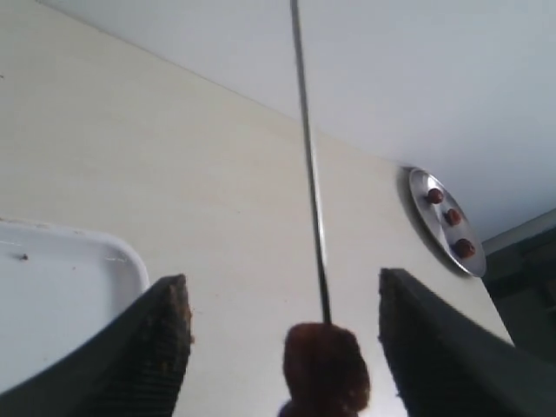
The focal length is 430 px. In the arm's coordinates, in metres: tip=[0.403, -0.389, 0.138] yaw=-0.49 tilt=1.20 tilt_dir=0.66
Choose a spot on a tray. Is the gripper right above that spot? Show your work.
Tray: pixel (68, 280)
Spot straight below the gripper: (35, 399)
Error right in the picture ≈ -0.001 m
Error up in the picture ≈ 0.064 m
Picture right, in the arm's axes = (cos(yaw), sin(yaw)) = (cos(-0.49), sin(-0.49)) = (0.882, -0.471)
Picture up, in the arm's axes = (-sin(yaw), cos(yaw)) = (0.471, 0.882)
Move = error right × picture right + error up × picture up = -0.001 × (0.882, -0.471) + 0.064 × (0.471, 0.882) = (0.029, 0.057) m
Goal = tip + move = (0.403, -0.389) + (0.029, 0.057) = (0.432, -0.332) m
Distance to move = √(0.029² + 0.057²) = 0.064 m
Lined up (within 0.02 m)? 0.064 ≥ 0.02, so no
